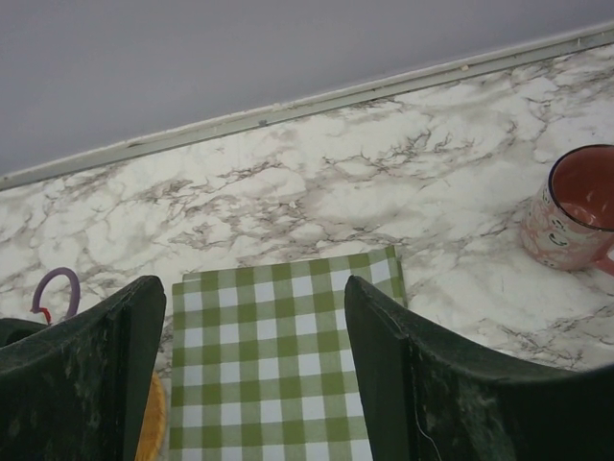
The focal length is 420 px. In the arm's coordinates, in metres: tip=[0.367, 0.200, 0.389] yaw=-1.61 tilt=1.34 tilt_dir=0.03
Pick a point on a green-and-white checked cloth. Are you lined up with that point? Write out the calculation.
Green-and-white checked cloth: at (266, 400)
Where the gripper would land if lowered straight down: (365, 389)
Offset right in the image ≈ -0.116 m
Offset up in the image ≈ -0.009 m
Image right, in the arm's axes = (cos(yaw), sin(yaw)) = (cos(-1.61), sin(-1.61)) = (-0.039, -0.999)
Image up, in the arm's axes = (-sin(yaw), cos(yaw)) = (0.999, -0.039)
Move = offset right · image right + offset up · image up = -0.116 · (-0.039, -0.999) + (-0.009) · (0.999, -0.039) = (-0.004, 0.116) m
Target = tip + move = (0.367, 0.200) + (-0.004, 0.116) = (0.363, 0.316) m
Length of the move = √((-0.004)² + 0.116²) = 0.116 m
Lined up (within 0.02 m)? 0.116 ≥ 0.02, so no
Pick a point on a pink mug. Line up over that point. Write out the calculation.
Pink mug: at (596, 204)
Where the gripper would land if lowered straight down: (365, 389)
Offset right in the image ≈ 0.257 m
Offset up in the image ≈ 0.163 m
Image right, in the arm's axes = (cos(yaw), sin(yaw)) = (cos(-1.61), sin(-1.61)) = (-0.039, -0.999)
Image up, in the arm's axes = (-sin(yaw), cos(yaw)) = (0.999, -0.039)
Move = offset right · image right + offset up · image up = 0.257 · (-0.039, -0.999) + 0.163 · (0.999, -0.039) = (0.153, -0.263) m
Target = tip + move = (0.367, 0.200) + (0.153, -0.263) = (0.520, -0.063) m
Length of the move = √(0.153² + (-0.263)²) = 0.304 m
Lined up to begin with (within 0.02 m)? 0.304 ≥ 0.02, so no
